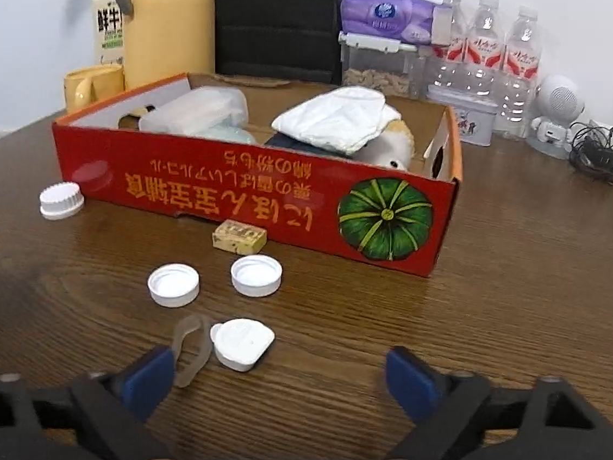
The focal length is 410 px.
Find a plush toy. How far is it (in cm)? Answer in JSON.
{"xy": [390, 145], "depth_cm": 31.7}
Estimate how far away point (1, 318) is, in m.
0.21
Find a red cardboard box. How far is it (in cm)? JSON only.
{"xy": [259, 195], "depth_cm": 26.5}
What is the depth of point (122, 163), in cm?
29.2
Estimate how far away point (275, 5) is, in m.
0.53
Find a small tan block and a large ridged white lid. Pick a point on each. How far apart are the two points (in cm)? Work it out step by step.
Small tan block: at (238, 236), depth ≈ 26.9 cm
Large ridged white lid: at (60, 200), depth ≈ 29.9 cm
Difference across the image ≈ 16.0 cm
Depth difference = 29.9 − 26.9 = 3.0 cm
Total distance = √(difference across the image² + depth difference²) = √(16.0² + 3.0²) = 16.3 cm
